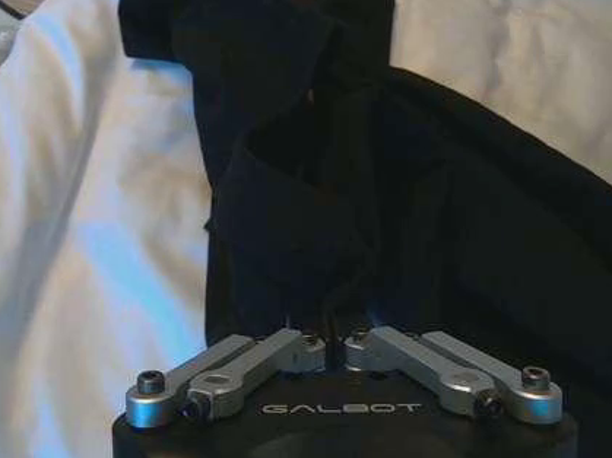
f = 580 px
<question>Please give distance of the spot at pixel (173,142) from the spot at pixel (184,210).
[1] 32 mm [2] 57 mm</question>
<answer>2</answer>
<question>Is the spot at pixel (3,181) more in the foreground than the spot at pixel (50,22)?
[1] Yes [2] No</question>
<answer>1</answer>
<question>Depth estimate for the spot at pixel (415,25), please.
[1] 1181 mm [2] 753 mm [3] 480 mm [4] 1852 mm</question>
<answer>3</answer>
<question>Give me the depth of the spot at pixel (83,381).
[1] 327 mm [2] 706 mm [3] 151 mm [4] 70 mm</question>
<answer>1</answer>
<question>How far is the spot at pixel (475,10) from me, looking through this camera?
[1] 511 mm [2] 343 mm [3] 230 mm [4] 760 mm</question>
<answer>1</answer>
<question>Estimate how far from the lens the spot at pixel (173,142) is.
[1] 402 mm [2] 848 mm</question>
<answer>1</answer>
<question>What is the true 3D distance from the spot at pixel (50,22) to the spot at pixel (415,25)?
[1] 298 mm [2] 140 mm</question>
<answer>1</answer>
